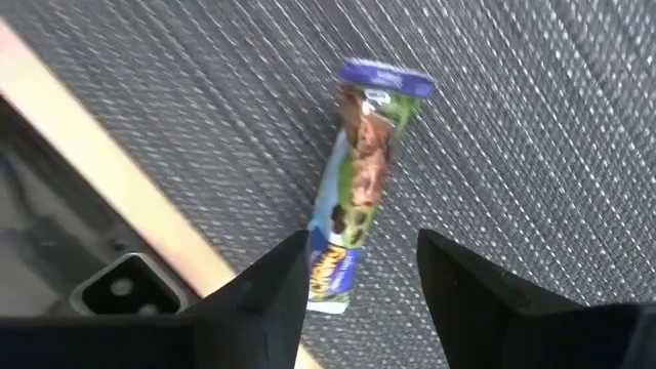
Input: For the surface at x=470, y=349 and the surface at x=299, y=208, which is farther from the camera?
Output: The surface at x=299, y=208.
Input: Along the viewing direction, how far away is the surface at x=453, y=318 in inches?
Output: 3.2 inches.
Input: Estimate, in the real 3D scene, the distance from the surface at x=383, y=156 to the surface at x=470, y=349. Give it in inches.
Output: 3.7 inches.
